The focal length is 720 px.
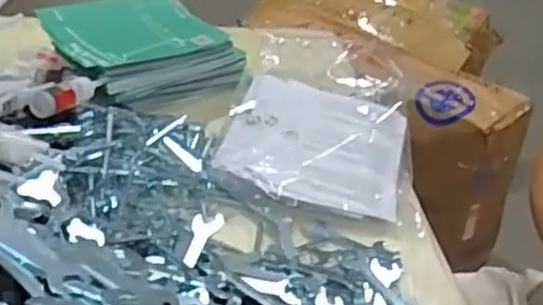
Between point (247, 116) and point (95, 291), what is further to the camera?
point (247, 116)

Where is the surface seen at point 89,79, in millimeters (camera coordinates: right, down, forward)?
(-187, -75, 746)

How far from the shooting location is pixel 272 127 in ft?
2.596

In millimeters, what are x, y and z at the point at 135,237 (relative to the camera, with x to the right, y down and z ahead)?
(-117, 74, 624)

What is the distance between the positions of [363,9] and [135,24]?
122.8cm

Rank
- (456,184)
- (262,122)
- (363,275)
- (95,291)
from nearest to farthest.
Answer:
1. (95,291)
2. (363,275)
3. (262,122)
4. (456,184)

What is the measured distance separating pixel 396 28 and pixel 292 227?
4.362 ft

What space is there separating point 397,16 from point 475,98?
1.695 feet

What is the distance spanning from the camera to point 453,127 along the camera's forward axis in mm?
1462

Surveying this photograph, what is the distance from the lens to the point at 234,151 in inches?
28.89

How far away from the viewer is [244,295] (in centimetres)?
57.9

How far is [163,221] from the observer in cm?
66.0

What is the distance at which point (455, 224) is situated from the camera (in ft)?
5.069

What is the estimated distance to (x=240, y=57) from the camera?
902 mm

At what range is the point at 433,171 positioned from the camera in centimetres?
151.9

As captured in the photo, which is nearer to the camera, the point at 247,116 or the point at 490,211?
the point at 247,116

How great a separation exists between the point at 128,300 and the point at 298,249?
0.672 ft

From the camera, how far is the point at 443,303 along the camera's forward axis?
63.8 centimetres

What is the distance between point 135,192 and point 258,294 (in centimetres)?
18.3

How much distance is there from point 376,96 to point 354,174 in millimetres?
176

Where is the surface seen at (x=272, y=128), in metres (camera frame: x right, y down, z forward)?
(0.002, -0.027, 0.791)

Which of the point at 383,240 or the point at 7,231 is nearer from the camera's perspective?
the point at 7,231

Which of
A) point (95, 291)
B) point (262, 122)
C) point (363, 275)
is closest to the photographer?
point (95, 291)
